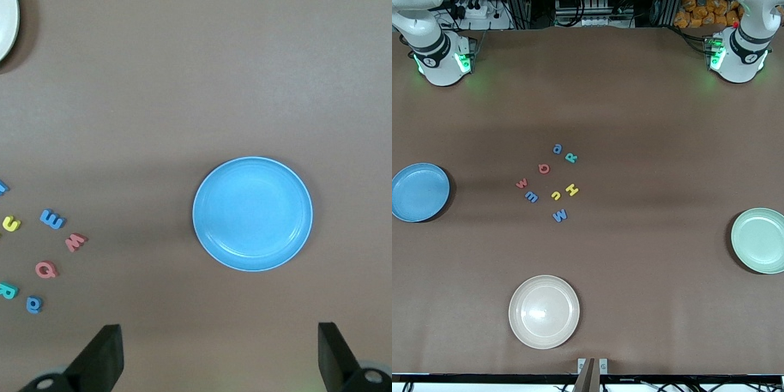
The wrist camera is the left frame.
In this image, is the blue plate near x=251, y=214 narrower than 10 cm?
nope
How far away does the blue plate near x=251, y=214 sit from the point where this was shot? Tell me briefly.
The range from the camera to the blue plate near x=251, y=214 is 56.6 cm.
